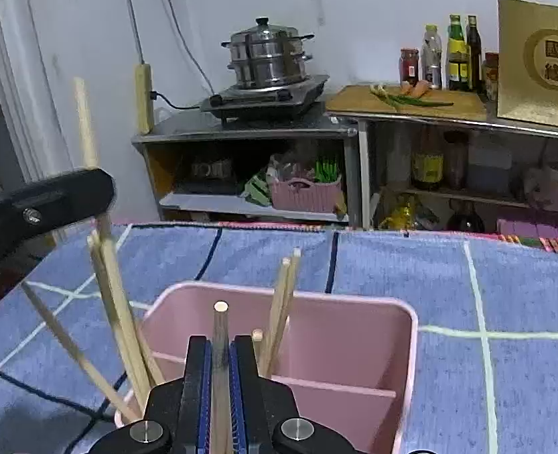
Query: From the camera's point of view, is the blue cloth seen at [554, 386] or the pink divided holder seen at [353, 309] farther away?
Result: The blue cloth.
Query: In this photo, does the spot at pixel [167, 409] lie less than 4.1 centimetres from the point the shot was taken from? (Y/N)
Result: N.
Query: What's the camera depth reading for the spot at pixel [485, 248] in centimeters? Say it as you would aloud.
Result: Forty-seven centimetres.
Query: Work out which of the spot at pixel [64, 123] and the spot at pixel [284, 400] is closer to the camera.
Result: The spot at pixel [284, 400].
Query: Camera-to-spot at pixel [287, 119] range in centimeters? Say it as you would aloud.
Result: One hundred seventeen centimetres.
Query: Which of the two, the spot at pixel [487, 445] or the spot at pixel [138, 113], is further from the camera?
Result: The spot at pixel [138, 113].
Query: Length of the straight line joining the pink divided holder seen at [353, 309] and the spot at pixel [138, 113] in centimeters? Say it as you would aloud.
Result: One hundred twenty-eight centimetres.
